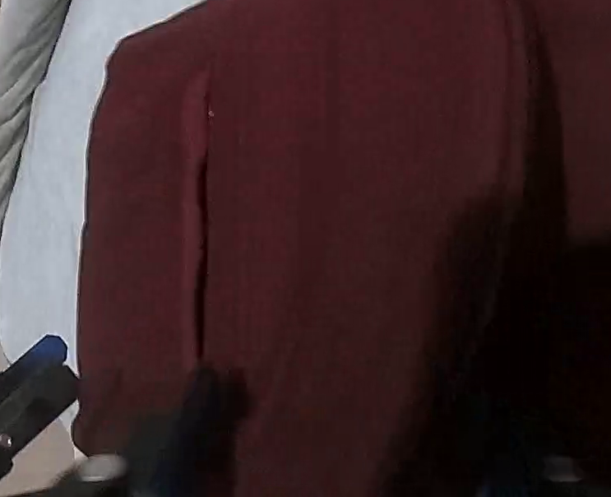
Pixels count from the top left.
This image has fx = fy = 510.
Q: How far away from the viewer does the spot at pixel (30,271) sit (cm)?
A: It's about 61.6 centimetres away.
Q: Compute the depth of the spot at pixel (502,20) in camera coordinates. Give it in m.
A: The depth is 0.093 metres.
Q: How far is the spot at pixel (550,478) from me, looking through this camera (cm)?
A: Close to 7.4 centimetres.
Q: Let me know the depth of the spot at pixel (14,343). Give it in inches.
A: Close to 27.1 inches.
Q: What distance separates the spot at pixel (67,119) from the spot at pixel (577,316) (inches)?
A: Close to 23.4 inches.
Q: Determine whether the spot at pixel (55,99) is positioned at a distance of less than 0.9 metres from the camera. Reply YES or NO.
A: YES
